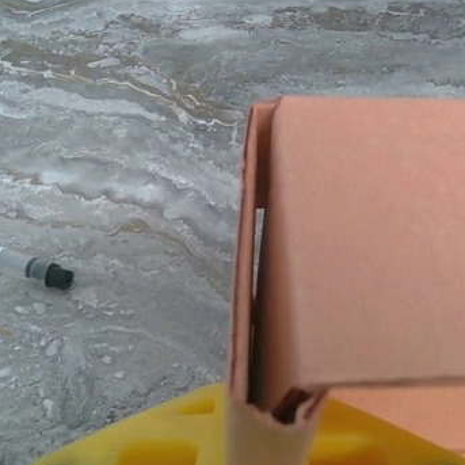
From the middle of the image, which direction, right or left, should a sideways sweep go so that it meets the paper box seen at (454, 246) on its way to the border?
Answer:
right
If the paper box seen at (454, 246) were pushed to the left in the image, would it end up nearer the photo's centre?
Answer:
yes
